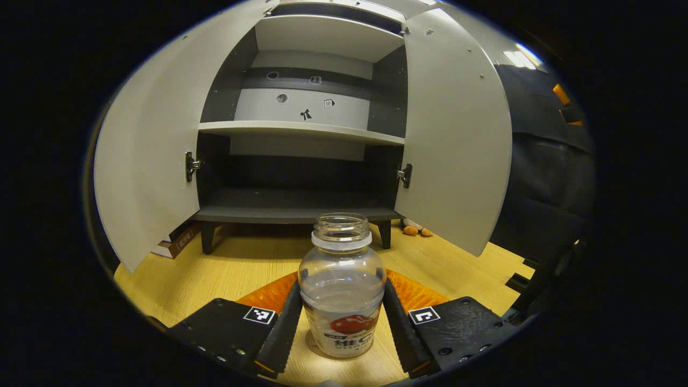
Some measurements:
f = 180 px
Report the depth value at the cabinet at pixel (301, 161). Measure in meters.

approximately 0.545 m

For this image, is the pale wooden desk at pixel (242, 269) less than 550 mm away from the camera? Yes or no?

yes

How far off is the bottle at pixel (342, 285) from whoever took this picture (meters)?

approximately 0.094 m

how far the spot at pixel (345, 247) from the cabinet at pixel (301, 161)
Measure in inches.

approximately 19.5 in

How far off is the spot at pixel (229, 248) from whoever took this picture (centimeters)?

approximately 35.8 cm

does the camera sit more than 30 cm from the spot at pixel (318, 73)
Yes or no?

yes

